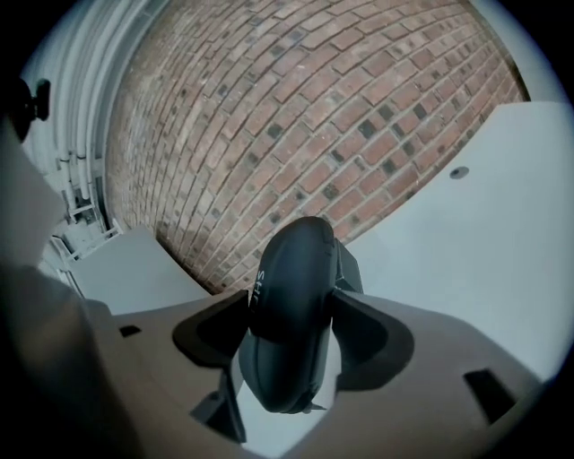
Operator: Order the surface at (182, 177) and the surface at (372, 284) by distance to the camera: which is closest?
Robot: That's the surface at (372, 284).
Operator: Order the surface at (185, 257) and the surface at (265, 200) by distance to the camera: which is closest?
Robot: That's the surface at (265, 200).
Operator: Order the surface at (363, 330) and the surface at (174, 229) by distance to the camera: which is closest?
Robot: That's the surface at (363, 330).
Operator: How far away from the viewer does the surface at (246, 193) sit?
Robot: Approximately 17.1 in.
Operator: Estimate the true distance between the surface at (246, 193) and the surface at (372, 284).
Robot: Roughly 17.4 in in a straight line.
Operator: Find the real distance, not the image one, between the surface at (174, 229) and the surface at (363, 330).
Robot: Approximately 33.5 in.
